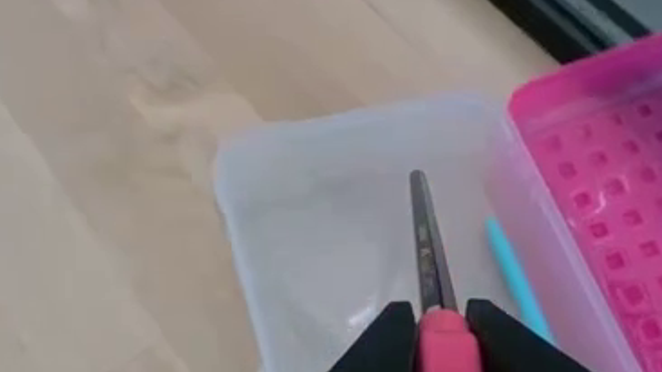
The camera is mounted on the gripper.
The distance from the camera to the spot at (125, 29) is 320 mm.
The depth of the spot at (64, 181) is 272 mm.
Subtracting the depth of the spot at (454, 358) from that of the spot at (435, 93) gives 225 mm.
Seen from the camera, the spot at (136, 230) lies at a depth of 261 mm.
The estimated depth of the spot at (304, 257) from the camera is 257 mm.
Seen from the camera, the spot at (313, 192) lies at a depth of 274 mm.
